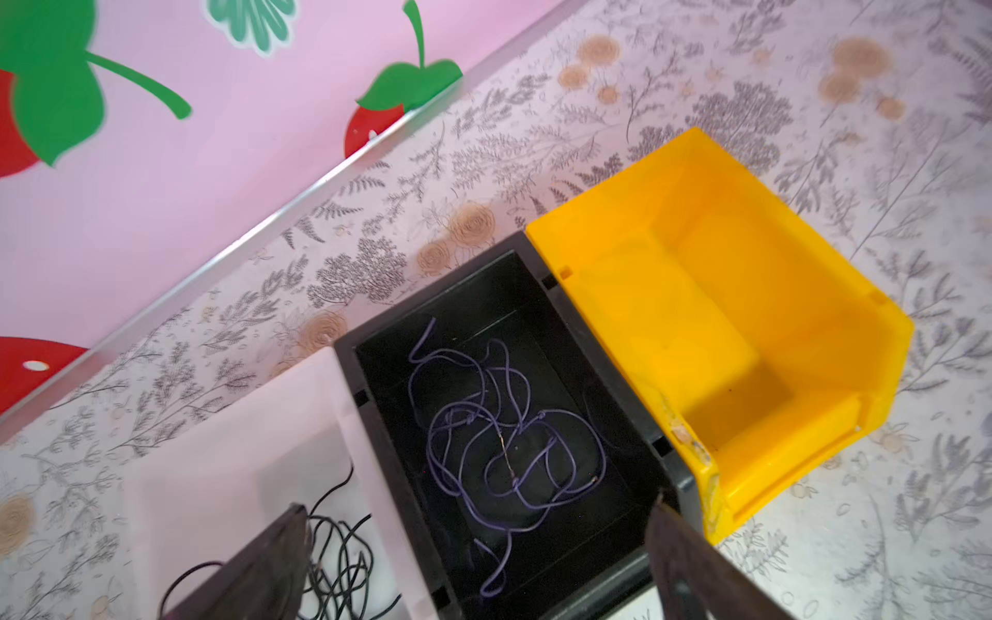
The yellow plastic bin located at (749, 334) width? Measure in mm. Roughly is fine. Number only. 115
